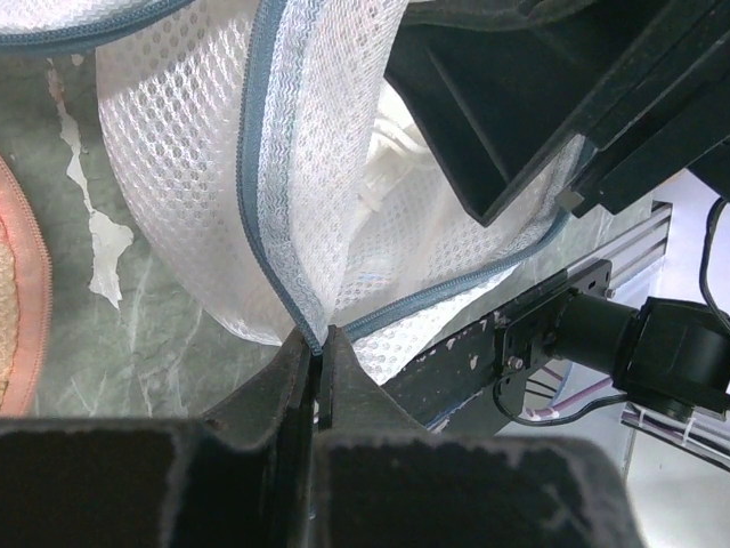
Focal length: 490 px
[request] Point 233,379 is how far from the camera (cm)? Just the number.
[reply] 24.1
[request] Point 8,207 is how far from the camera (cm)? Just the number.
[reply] 13.6
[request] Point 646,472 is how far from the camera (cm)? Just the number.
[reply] 88.3
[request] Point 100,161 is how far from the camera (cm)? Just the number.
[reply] 17.7
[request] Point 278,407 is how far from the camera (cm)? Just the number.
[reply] 8.4
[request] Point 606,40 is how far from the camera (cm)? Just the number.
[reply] 10.3
